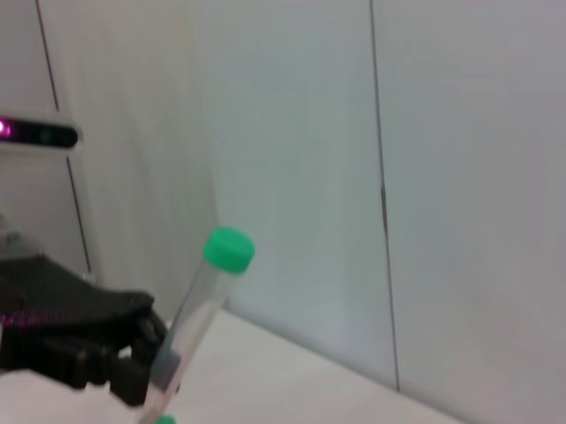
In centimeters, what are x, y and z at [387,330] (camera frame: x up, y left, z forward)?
(-13.1, -11.0, 59.9)

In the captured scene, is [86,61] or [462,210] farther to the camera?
[86,61]

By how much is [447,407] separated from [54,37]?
169.1 centimetres

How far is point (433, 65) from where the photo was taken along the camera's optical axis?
474 millimetres

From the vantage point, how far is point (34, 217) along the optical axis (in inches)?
74.09

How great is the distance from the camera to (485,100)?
44.0 centimetres

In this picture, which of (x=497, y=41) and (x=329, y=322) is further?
(x=329, y=322)

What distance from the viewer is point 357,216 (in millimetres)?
601

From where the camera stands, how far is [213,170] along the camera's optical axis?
86.1 centimetres

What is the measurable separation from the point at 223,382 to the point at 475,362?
1.031 ft

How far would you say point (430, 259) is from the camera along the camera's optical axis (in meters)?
0.519

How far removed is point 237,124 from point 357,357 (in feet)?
1.186

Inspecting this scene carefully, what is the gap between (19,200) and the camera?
1.849 m

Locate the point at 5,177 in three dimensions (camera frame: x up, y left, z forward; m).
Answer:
(0.123, 0.951, 1.816)

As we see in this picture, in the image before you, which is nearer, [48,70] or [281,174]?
[281,174]

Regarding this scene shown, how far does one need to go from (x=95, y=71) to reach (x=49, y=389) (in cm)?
109.2

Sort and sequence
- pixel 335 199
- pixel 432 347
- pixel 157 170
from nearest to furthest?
1. pixel 432 347
2. pixel 335 199
3. pixel 157 170

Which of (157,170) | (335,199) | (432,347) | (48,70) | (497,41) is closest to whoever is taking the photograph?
(497,41)

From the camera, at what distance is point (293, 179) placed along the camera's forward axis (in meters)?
0.689

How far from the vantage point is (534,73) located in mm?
404

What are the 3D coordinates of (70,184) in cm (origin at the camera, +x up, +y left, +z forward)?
(10.6, 78.0, 192.5)

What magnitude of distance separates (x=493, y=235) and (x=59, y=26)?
1.633 m

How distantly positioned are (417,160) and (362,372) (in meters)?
0.287
